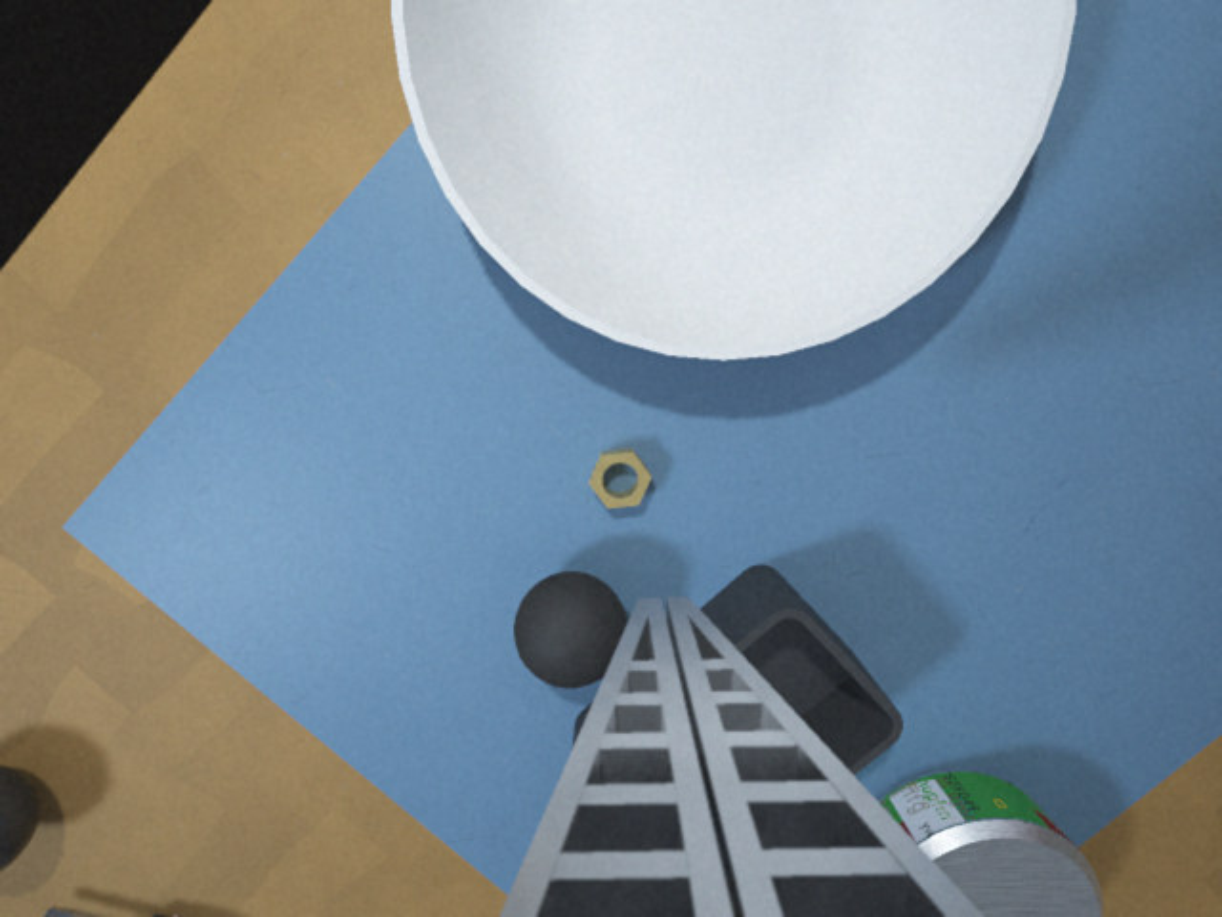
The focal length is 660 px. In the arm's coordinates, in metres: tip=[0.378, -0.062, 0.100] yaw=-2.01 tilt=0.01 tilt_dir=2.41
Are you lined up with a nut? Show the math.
Nut: pixel (611, 495)
Spot straight below the gripper: (639, 495)
Offset right in the picture ~ -0.010 m
Offset up in the picture ~ 0.000 m
Picture right, in the arm's axes = (cos(yaw), sin(yaw)) = (cos(-2.01), sin(-2.01)) = (-0.425, -0.905)
Picture up, in the arm's axes = (-sin(yaw), cos(yaw)) = (0.905, -0.425)
Move = offset right * picture right + offset up * picture up = -0.010 * (-0.425, -0.905) + 0.000 * (0.905, -0.425) = (0.004, 0.009) m
Goal = tip + move = (0.378, -0.062) + (0.004, 0.009) = (0.382, -0.053) m
Distance to move = sqrt(0.004**2 + 0.009**2) = 0.010 m
Lined up (within 0.02 m)? 0.010 < 0.02, so yes
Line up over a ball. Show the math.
Ball: pixel (569, 629)
Spot straight below the gripper: (639, 495)
Offset right in the picture ~ -0.024 m
Offset up in the picture ~ -0.037 m
Picture right, in the arm's axes = (cos(yaw), sin(yaw)) = (cos(-2.01), sin(-2.01)) = (-0.425, -0.905)
Picture up, in the arm's axes = (-sin(yaw), cos(yaw)) = (0.905, -0.425)
Move = offset right * picture right + offset up * picture up = -0.024 * (-0.425, -0.905) + (-0.037) * (0.905, -0.425) = (-0.023, 0.037) m
Goal = tip + move = (0.378, -0.062) + (-0.023, 0.037) = (0.355, -0.025) m
Distance to move = sqrt((-0.023)**2 + 0.037**2) = 0.044 m
Already lined up (within 0.02 m)? 0.044 >= 0.02, so no
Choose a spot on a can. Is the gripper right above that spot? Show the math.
Can: pixel (995, 845)
Spot straight below the gripper: (639, 495)
Offset right in the picture ~ 0.122 m
Offset up in the picture ~ -0.122 m
Picture right, in the arm's axes = (cos(yaw), sin(yaw)) = (cos(-2.01), sin(-2.01)) = (-0.425, -0.905)
Picture up, in the arm's axes = (-sin(yaw), cos(yaw)) = (0.905, -0.425)
Move = offset right * picture right + offset up * picture up = 0.122 * (-0.425, -0.905) + (-0.122) * (0.905, -0.425) = (-0.162, -0.059) m
Goal = tip + move = (0.378, -0.062) + (-0.162, -0.059) = (0.216, -0.121) m
Distance to move = sqrt((-0.162)**2 + (-0.059)**2) = 0.172 m
Lined up (within 0.02 m)? 0.172 >= 0.02, so no
